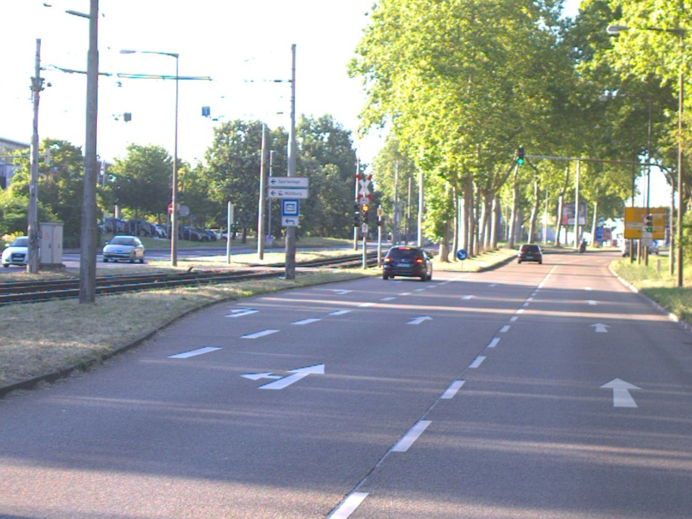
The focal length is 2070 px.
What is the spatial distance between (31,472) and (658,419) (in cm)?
815

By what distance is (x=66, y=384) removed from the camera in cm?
2147

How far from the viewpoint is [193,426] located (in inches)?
689

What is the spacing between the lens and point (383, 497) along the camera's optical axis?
1310 centimetres

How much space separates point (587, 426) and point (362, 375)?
251 inches

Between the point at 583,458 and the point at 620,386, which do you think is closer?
the point at 583,458

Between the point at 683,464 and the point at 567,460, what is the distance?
2.98 feet

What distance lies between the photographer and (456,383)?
24179 mm

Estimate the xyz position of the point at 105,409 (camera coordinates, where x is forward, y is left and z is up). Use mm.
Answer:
(18759, 2184, -1354)

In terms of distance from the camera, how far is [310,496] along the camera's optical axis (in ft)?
42.5

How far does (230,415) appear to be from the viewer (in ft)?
61.0

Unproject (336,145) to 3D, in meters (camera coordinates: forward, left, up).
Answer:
(70.76, 0.31, 3.85)

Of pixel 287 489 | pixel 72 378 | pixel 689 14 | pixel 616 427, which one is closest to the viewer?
pixel 287 489

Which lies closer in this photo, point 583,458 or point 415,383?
point 583,458

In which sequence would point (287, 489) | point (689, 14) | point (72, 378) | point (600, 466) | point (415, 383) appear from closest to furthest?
point (287, 489)
point (600, 466)
point (72, 378)
point (415, 383)
point (689, 14)

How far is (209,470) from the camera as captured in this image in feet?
46.4

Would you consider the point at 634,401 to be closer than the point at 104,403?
No

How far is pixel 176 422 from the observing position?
17.7 m

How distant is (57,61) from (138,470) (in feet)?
194

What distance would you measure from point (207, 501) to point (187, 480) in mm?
1147

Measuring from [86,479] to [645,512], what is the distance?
11.6 feet

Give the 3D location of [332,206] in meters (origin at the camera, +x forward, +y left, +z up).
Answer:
(70.63, 0.48, 1.80)

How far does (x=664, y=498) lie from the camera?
44.7 ft
